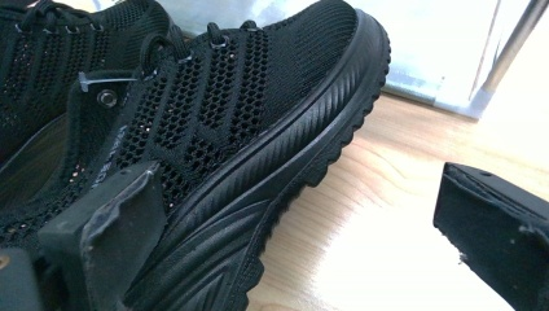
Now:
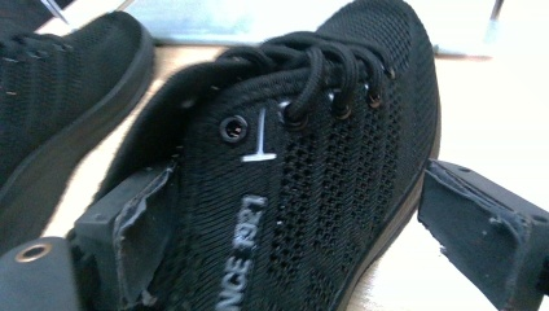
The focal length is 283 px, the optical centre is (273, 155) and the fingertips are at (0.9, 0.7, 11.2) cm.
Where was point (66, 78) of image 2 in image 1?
[94, 56]
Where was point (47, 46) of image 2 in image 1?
[81, 22]
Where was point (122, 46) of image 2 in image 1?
[148, 33]
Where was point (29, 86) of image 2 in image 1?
[60, 58]
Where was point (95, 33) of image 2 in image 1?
[125, 17]
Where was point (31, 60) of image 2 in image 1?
[65, 34]
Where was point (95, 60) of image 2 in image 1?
[122, 43]
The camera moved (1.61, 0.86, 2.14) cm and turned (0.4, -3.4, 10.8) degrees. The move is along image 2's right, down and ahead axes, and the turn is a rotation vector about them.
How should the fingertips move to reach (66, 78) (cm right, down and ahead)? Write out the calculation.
Match in image 1: (94, 56)
Lens distortion: small
With the camera's turn undone = (94, 56) rotated by (-0.4, 3.4, -10.8) degrees = (103, 94)
Disparity in x = 103 - 66 = 37 px
Pixels from centre = 103 - 273 = -170 px
Depth = (focal length * move right - pixels from centre * move ahead) / disparity = (283 * 1.61 - (-170) * 2.14) / 37 = (455.63 - (-363.8)) / 37 = 819.43 / 37 = 22.1 cm
Right of the camera: about -16.4 cm
Down from the camera: about -6.1 cm
From the fingertips = (right, down, depth) - fingertips = (-16.4, -6.1, 22.1) - (0.9, 0.7, 11.2) = (-17.3, -6.8, 10.9) cm
If I closed now, would that point be between the fingertips? no
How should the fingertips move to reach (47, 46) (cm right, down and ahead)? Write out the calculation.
Match in image 1: (81, 22)
Lens distortion: small
With the camera's turn undone = (81, 22) rotated by (-0.4, 3.4, -10.8) degrees = (85, 65)
Disparity in x = 85 - 47 = 38 px
Pixels from centre = 85 - 273 = -188 px
Depth = (focal length * move right - pixels from centre * move ahead) / disparity = (283 * 1.61 - (-188) * 2.14) / 38 = (455.63 - (-402.32)) / 38 = 857.95 / 38 = 22.6 cm
Right of the camera: about -18.3 cm
Down from the camera: about -8.8 cm
From the fingertips = (right, down, depth) - fingertips = (-18.3, -8.8, 22.6) - (0.9, 0.7, 11.2) = (-19.2, -9.5, 11.4) cm
If I closed now, would that point be between the fingertips? no
